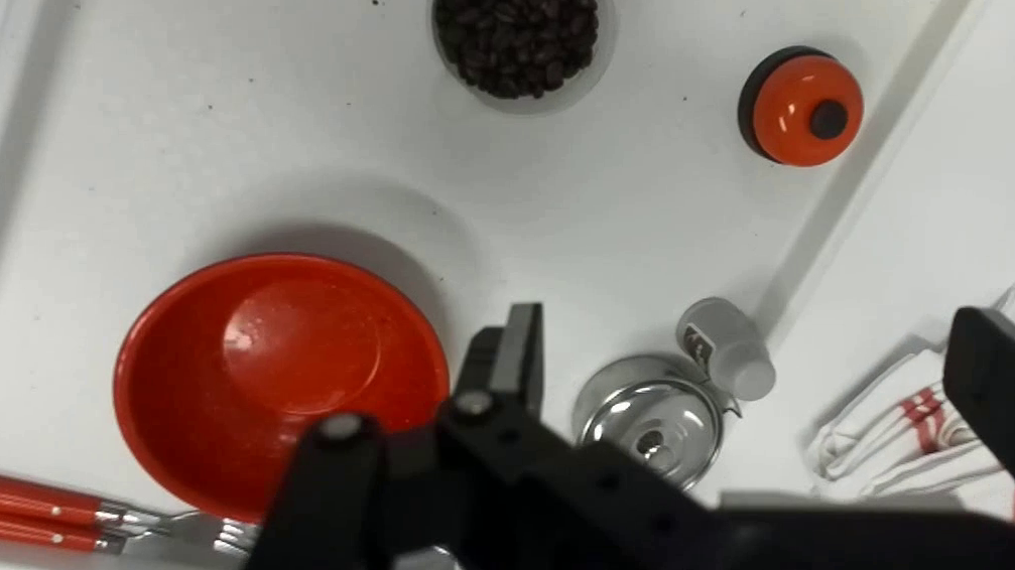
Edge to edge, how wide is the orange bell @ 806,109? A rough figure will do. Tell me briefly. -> Best guess: 6 centimeters.
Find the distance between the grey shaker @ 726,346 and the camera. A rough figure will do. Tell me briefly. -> Close to 44 centimeters.
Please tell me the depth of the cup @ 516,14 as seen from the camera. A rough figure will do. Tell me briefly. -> 36 centimeters, roughly.
